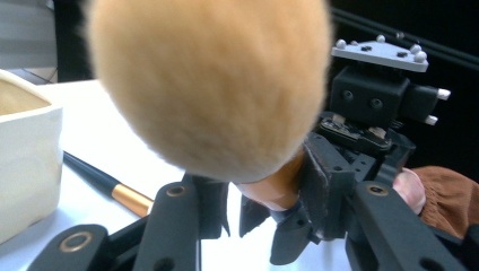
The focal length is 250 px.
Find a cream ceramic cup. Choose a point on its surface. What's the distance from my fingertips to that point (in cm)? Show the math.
Where the fingertips would meet: pixel (260, 151), depth ~ 11.4 cm
Cream ceramic cup: pixel (31, 115), depth ~ 15.8 cm
Ahead = object depth - fingertip depth = 15.8 - 11.4 = 4.4 cm
Right of the fingertips ~ -14.5 cm
Down from the fingertips ~ -2.0 cm
Total distance = sqrt(ahead**2 + right**2 + down**2) = sqrt(4.4**2 + (-14.5)**2 + (-2.0)**2) = 15.3 cm
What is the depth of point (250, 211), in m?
0.12
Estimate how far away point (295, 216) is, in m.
0.11
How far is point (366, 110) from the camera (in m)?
0.16
